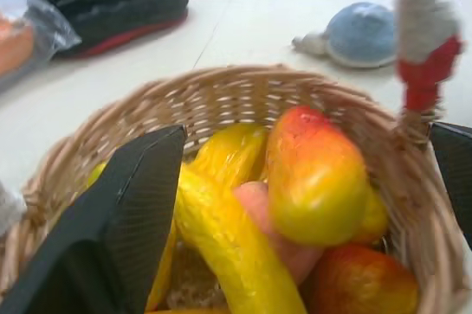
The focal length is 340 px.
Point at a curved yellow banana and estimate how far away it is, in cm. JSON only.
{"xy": [231, 233], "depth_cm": 14.7}
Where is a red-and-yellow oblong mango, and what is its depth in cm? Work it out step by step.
Location: (316, 174)
Endpoints: (268, 184), (366, 169)
Apparent span = √((366 − 268)² + (184 − 169)²) = 99 px
Actual span ≈ 4.7 cm
Depth = focal length × actual span ÷ apparent span = 340 × 4.7 ÷ 99 = 16.1 cm
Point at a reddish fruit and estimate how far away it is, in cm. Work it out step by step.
Location: (359, 285)
Endpoints: (308, 278), (415, 278)
Apparent span = 415 − 308 = 107 px
Actual span ≈ 5.0 cm
Depth = focal length × actual span ÷ apparent span = 340 × 5.0 ÷ 107 = 15.9 cm
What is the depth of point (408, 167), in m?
0.164
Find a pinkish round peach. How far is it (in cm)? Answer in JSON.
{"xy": [268, 226], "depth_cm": 16.0}
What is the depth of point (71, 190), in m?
0.200
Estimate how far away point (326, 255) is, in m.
0.172
